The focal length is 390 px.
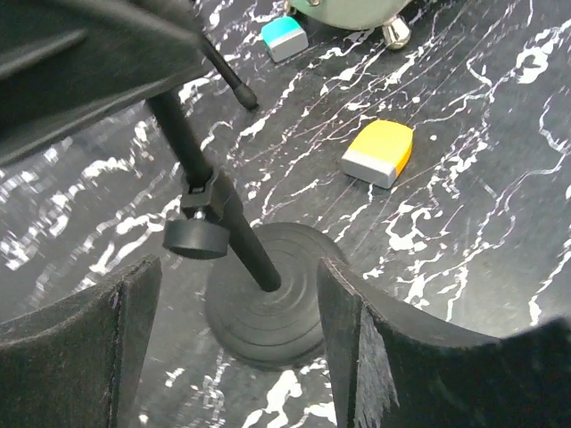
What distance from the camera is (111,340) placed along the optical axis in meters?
0.096

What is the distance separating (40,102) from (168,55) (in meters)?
0.041

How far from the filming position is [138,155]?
42.1 cm

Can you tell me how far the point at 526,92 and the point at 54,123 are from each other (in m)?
0.359

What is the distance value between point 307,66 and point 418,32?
118mm

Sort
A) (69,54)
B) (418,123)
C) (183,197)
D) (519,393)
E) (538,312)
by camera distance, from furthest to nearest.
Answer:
(418,123)
(538,312)
(183,197)
(69,54)
(519,393)

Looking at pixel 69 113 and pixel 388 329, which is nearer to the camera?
pixel 388 329

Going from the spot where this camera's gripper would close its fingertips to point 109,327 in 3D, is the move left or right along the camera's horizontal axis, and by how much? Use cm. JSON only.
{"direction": "left", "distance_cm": 2.6}

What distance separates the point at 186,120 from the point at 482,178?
24.3 cm

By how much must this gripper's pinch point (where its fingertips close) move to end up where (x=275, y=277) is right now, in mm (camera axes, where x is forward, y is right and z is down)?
(120, 12, 25)

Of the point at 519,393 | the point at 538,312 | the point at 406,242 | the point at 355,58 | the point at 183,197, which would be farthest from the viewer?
the point at 355,58

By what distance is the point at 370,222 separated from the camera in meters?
0.307

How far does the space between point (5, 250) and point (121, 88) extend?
0.387 m

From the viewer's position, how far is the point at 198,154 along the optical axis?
160 millimetres

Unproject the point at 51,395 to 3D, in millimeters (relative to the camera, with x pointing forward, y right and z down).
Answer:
(67, -43, 33)

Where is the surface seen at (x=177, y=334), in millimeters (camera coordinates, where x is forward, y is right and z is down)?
(296, -85, 95)

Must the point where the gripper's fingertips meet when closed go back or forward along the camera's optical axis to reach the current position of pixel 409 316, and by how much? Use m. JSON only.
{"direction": "back", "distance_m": 0.061}

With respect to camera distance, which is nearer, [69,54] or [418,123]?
[69,54]

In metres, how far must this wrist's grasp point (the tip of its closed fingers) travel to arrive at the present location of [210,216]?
0.032

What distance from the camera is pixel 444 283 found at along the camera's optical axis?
10.56 inches

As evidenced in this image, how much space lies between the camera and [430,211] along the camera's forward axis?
299mm

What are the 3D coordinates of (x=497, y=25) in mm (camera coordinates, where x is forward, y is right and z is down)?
(387, 203, -182)

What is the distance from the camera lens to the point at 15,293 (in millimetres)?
359

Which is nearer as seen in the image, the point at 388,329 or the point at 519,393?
the point at 519,393

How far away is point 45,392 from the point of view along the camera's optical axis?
0.214ft

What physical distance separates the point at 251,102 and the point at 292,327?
24.4 centimetres

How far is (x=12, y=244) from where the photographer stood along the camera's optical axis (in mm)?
398
